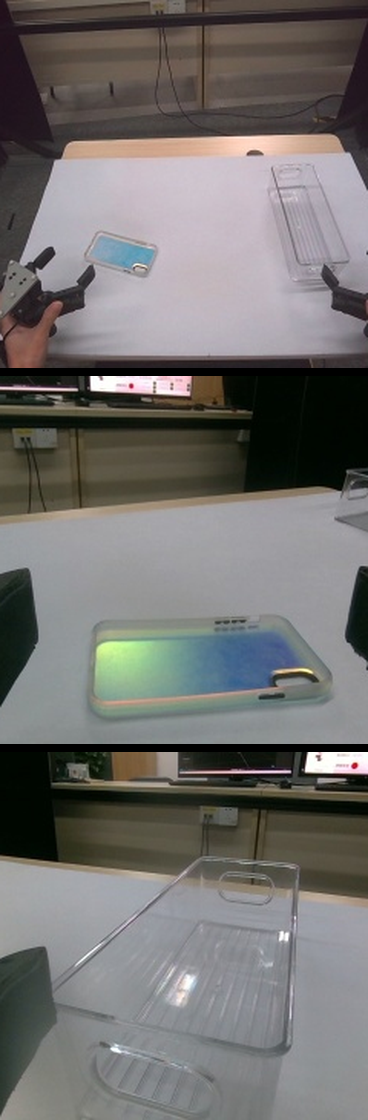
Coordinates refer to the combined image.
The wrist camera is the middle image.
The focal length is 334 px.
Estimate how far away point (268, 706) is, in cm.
19.6
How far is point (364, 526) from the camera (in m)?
0.460
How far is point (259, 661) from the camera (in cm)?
22.6
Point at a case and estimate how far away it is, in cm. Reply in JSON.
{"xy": [209, 665], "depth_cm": 22.2}
